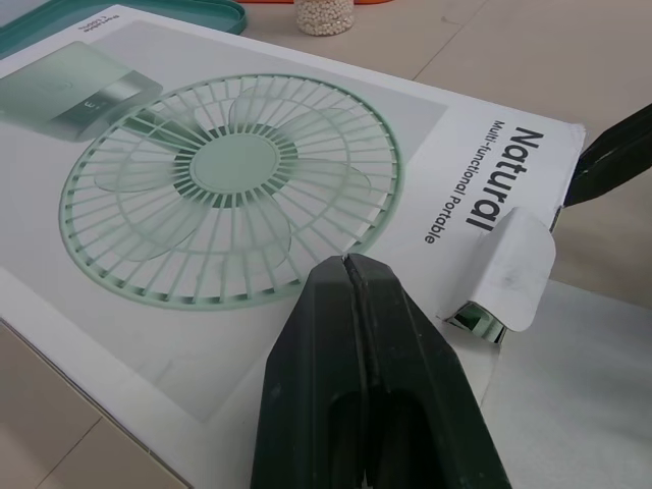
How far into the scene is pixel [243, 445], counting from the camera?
8 cm
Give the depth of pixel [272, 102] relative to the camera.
16 cm
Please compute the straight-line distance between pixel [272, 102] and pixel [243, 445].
12 cm
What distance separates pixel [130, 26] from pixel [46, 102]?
7 cm
